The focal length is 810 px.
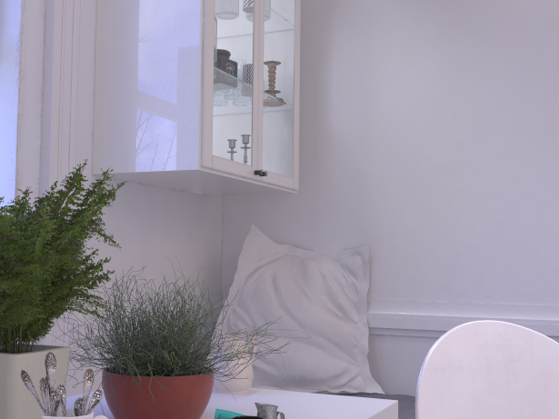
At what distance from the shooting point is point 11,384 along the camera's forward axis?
4.44 ft

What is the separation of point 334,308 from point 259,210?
541mm

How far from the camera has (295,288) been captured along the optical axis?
3104 mm

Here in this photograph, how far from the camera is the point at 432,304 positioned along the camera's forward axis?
3052mm

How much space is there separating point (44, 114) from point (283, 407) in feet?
3.74

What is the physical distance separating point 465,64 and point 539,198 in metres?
0.57

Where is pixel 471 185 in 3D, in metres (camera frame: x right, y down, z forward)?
(0.71, -0.09, 3.03)

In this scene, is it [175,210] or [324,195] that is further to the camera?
[324,195]

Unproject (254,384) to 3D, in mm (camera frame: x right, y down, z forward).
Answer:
(-91, 646, 2964)

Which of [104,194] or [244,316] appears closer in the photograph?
[104,194]

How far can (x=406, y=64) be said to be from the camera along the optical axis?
3159 mm

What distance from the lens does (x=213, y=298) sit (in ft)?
10.9

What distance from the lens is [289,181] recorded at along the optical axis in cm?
306

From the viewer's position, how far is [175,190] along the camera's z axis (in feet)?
10.0

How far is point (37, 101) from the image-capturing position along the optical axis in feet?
7.76

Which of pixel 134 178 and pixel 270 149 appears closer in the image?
pixel 134 178

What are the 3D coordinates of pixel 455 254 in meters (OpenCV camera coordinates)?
(0.66, 0.17, 3.04)

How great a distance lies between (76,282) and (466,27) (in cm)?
206

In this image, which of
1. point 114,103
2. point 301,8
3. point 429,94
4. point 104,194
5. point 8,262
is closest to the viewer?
point 8,262

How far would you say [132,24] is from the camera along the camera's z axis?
99.6 inches

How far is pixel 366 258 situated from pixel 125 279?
0.96m

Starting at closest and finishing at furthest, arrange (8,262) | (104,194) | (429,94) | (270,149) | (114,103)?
(8,262)
(104,194)
(114,103)
(270,149)
(429,94)

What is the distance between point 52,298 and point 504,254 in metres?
1.97
